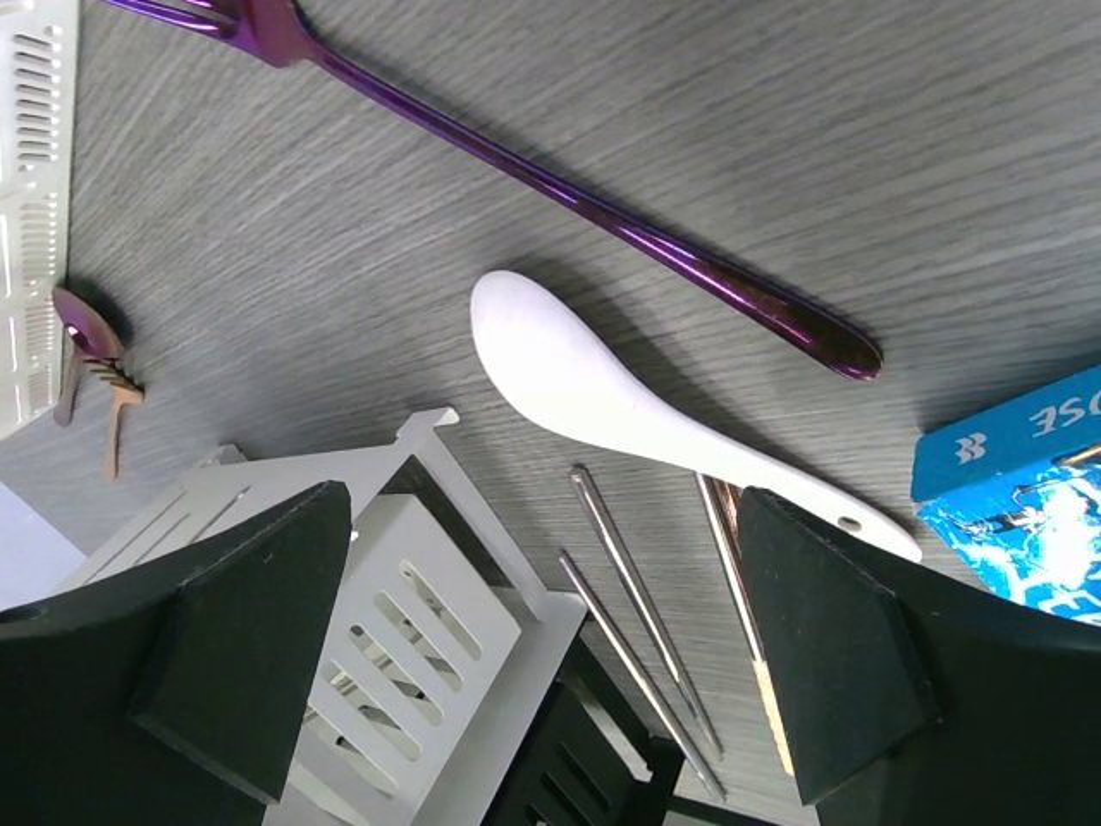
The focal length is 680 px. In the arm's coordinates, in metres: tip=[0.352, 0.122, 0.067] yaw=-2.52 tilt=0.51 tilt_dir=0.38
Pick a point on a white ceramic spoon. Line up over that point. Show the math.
White ceramic spoon: pixel (544, 360)
Spot straight below the gripper: (609, 399)
Offset right in the image ≈ -0.019 m
Offset up in the image ≈ 0.005 m
Image right, in the arm's axes = (cos(yaw), sin(yaw)) = (cos(-2.52), sin(-2.52)) = (-0.813, -0.582)
Image up, in the arm's axes = (-sin(yaw), cos(yaw)) = (0.582, -0.813)
Move = offset right * image right + offset up * image up = -0.019 * (-0.813, -0.582) + 0.005 * (0.582, -0.813) = (0.018, 0.007) m
Target = tip + move = (0.352, 0.122) + (0.018, 0.007) = (0.370, 0.129) m
Length of the move = sqrt(0.018^2 + 0.007^2) = 0.019 m
Lined up before moving (within 0.02 m)? 0.019 < 0.02, so yes
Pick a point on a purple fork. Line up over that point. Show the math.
Purple fork: pixel (269, 30)
Spot straight below the gripper: (609, 399)
Offset right in the image ≈ -0.099 m
Offset up in the image ≈ 0.071 m
Image right, in the arm's axes = (cos(yaw), sin(yaw)) = (cos(-2.52), sin(-2.52)) = (-0.813, -0.582)
Image up, in the arm's axes = (-sin(yaw), cos(yaw)) = (0.582, -0.813)
Move = offset right * image right + offset up * image up = -0.099 * (-0.813, -0.582) + 0.071 * (0.582, -0.813) = (0.122, 0.000) m
Target = tip + move = (0.352, 0.122) + (0.122, 0.000) = (0.474, 0.122) m
Length of the move = sqrt(0.122^2 + 0.000^2) = 0.122 m
Lined up before moving (within 0.02 m)? 0.122 >= 0.02, so no
